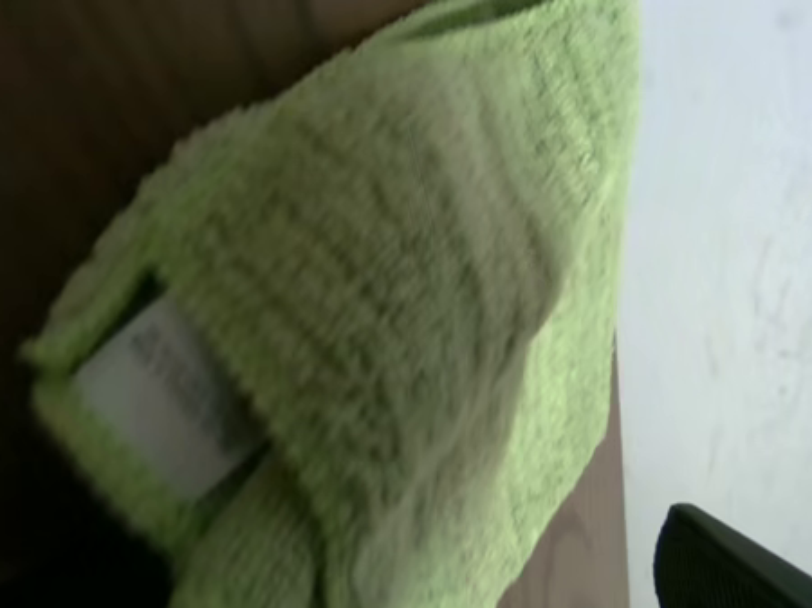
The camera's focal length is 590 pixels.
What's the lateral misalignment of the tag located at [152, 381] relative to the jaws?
2.8 centimetres to the left
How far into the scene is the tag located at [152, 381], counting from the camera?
6.6 centimetres
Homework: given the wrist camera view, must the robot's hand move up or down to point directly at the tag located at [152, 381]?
Up
